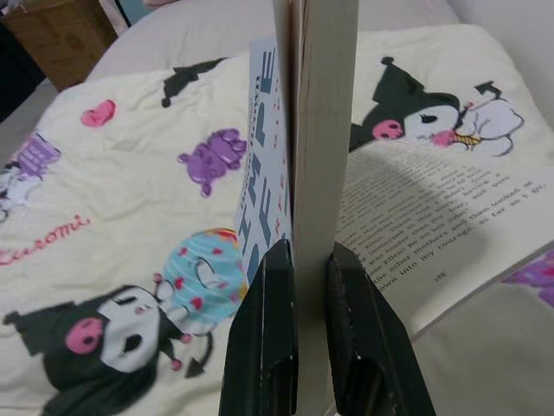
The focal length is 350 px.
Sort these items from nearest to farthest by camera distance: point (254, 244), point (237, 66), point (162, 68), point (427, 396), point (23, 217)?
point (427, 396)
point (254, 244)
point (23, 217)
point (237, 66)
point (162, 68)

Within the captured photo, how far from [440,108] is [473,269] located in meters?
0.43

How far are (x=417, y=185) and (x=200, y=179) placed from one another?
38.7cm

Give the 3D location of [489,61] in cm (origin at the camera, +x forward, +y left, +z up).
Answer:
(51.1, -30.7, 21.1)

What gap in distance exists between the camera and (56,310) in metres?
0.40

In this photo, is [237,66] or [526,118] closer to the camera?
[526,118]

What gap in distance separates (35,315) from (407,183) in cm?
43.3

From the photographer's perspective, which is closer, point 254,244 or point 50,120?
point 254,244

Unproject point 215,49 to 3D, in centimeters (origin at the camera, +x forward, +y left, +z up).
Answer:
(80.4, 14.1, 35.7)

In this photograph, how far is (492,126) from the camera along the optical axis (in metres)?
0.43

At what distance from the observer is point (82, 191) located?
21.62 inches

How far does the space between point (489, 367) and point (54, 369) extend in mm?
405

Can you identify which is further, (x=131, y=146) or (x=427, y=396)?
(x=131, y=146)

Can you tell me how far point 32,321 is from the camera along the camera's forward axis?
1.319 feet

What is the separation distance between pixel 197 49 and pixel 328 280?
0.85m

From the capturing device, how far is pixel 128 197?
0.52 meters

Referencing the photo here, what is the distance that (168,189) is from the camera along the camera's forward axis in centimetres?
51.7

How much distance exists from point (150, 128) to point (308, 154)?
581mm

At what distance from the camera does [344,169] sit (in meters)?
0.09

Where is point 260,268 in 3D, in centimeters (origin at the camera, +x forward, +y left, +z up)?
(8.8, 0.4, -1.5)

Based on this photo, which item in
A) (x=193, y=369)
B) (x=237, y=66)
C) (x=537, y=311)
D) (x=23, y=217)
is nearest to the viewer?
(x=537, y=311)

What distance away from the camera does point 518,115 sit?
429 millimetres

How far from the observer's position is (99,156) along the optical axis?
0.59 metres
